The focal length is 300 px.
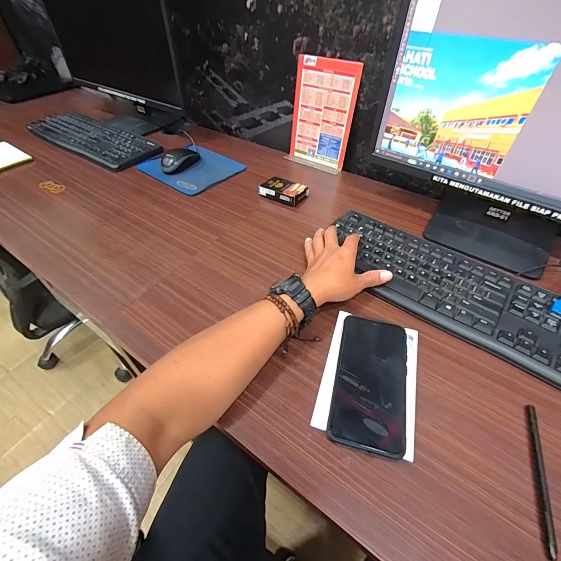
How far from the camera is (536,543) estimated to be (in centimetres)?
25.9

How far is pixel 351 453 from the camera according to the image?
11.98 inches

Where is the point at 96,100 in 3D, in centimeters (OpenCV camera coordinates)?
(-71.9, -70.2, 115.2)

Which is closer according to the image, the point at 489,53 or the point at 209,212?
the point at 489,53

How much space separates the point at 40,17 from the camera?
3.610 ft

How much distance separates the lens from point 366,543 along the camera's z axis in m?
0.259

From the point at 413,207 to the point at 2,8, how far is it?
1886 mm

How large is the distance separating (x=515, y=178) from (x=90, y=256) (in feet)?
2.301

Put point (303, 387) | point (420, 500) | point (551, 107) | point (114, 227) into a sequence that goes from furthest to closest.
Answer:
point (114, 227)
point (551, 107)
point (303, 387)
point (420, 500)

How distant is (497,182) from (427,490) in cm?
45.7

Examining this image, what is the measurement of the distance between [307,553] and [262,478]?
459 millimetres

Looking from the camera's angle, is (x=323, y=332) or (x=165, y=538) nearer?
(x=323, y=332)

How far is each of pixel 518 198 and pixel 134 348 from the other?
616 millimetres

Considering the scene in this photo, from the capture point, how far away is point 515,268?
18.56 inches

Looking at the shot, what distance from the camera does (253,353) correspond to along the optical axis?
1.070 ft

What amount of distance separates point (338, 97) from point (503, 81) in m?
0.322

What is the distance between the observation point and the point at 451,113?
46.4 cm

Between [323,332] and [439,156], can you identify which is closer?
[323,332]

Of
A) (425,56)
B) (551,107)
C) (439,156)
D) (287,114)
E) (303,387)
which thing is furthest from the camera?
(287,114)

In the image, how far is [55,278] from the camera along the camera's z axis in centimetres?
47.7

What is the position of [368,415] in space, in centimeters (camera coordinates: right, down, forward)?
(9.5, 14.5, 31.7)

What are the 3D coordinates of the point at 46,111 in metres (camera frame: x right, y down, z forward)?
(-0.818, -0.592, 1.032)

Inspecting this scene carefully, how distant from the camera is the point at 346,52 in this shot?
59.4 centimetres
